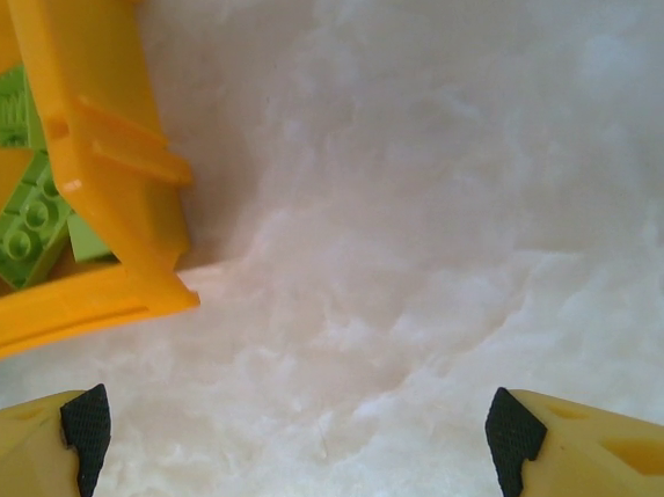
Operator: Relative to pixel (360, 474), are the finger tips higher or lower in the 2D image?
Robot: In the 2D image, the finger tips appear higher than pixel (360, 474).
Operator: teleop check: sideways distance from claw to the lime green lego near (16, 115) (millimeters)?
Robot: Should be 117 mm left.
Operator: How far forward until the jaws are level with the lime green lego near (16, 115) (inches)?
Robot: Roughly 5.0 in ahead of the tips.
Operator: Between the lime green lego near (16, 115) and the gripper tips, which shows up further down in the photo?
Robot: In the photo, the gripper tips appear further down.
